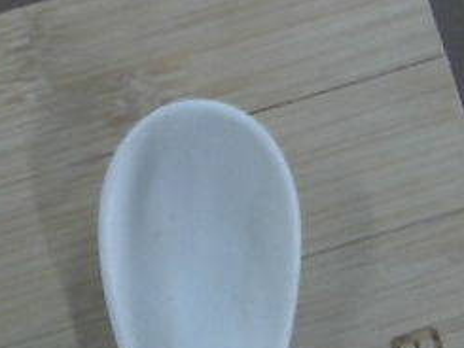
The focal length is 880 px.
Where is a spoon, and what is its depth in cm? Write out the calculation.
Pixel: (197, 203)
Endpoints: (116, 336), (288, 336)
Apparent size = 288 - 116 = 172 px
Actual size ~ 3.2 cm
Distance = focal length * actual size / apparent size = 880 * 3.2 / 172 = 16.4 cm
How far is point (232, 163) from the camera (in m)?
0.17
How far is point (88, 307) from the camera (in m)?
0.17
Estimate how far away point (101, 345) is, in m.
0.17
